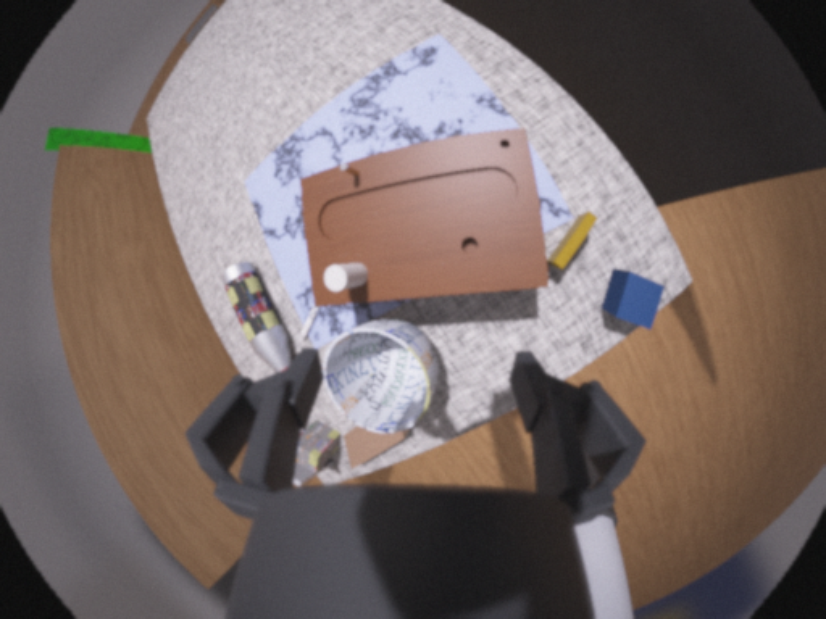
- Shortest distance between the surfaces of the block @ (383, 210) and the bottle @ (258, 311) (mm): 111
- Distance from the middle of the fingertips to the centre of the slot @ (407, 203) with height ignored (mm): 86
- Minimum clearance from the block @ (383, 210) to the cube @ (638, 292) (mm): 76
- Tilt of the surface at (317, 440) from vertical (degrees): 0
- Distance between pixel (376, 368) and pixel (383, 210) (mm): 176
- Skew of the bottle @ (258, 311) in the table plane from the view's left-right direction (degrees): 59
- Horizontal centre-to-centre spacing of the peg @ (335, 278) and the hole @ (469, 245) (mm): 88
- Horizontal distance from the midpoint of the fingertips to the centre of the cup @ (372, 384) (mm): 95
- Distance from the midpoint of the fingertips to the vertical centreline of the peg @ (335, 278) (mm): 82
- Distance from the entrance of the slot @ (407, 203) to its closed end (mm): 4
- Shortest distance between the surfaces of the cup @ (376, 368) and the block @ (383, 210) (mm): 20
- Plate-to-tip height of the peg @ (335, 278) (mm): 34
